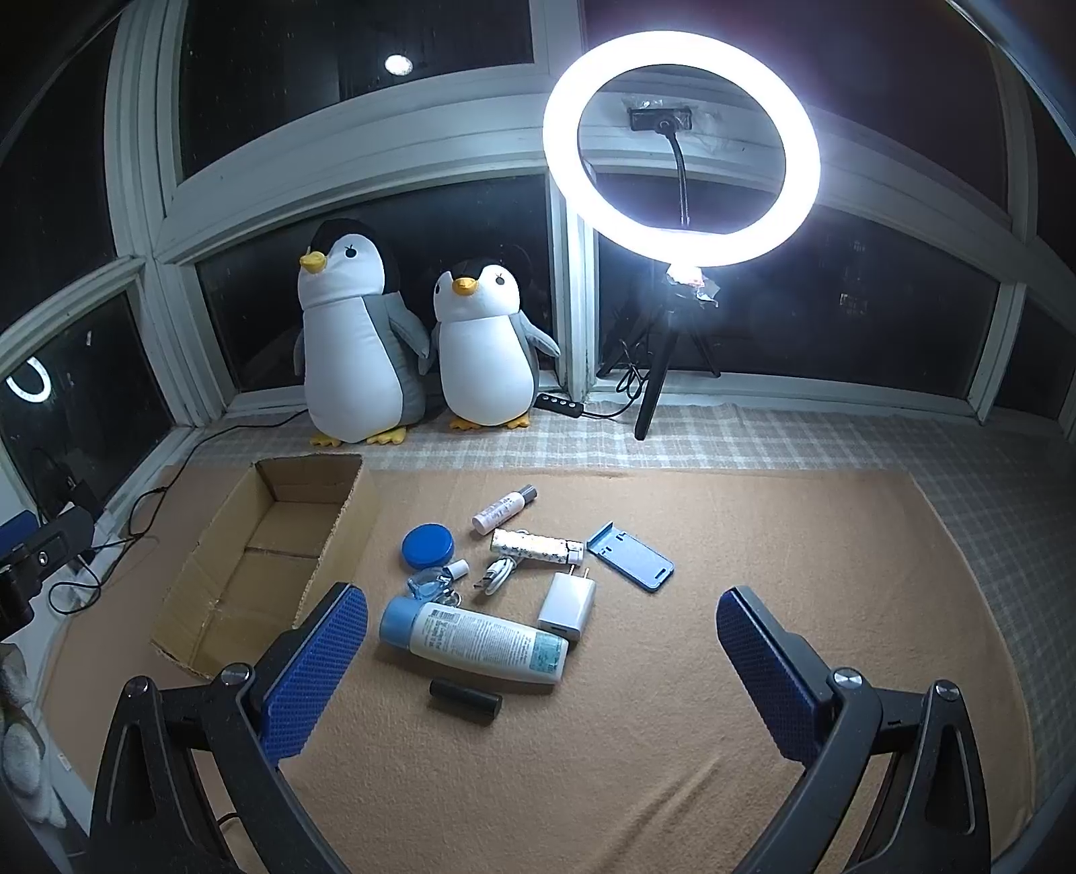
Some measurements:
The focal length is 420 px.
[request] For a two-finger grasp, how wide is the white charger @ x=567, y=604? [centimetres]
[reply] 3.6 cm
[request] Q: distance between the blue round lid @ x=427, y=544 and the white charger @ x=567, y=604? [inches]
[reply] 5.8 in
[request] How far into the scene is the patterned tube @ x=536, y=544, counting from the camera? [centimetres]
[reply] 36.1 cm
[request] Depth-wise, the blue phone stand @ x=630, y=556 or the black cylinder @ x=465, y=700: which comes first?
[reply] the black cylinder
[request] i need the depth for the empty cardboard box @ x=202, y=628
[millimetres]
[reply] 290 mm
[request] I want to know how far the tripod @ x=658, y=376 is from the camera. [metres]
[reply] 0.472 m
